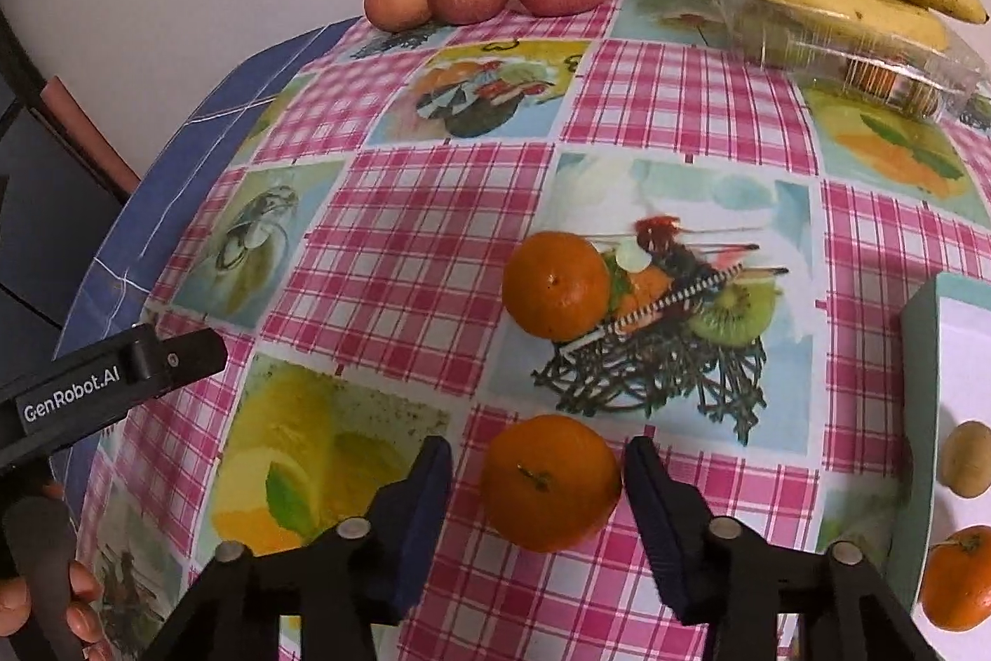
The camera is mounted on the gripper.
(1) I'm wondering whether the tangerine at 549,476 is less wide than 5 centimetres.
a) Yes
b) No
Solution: a
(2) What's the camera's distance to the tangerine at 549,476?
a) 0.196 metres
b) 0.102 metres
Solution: b
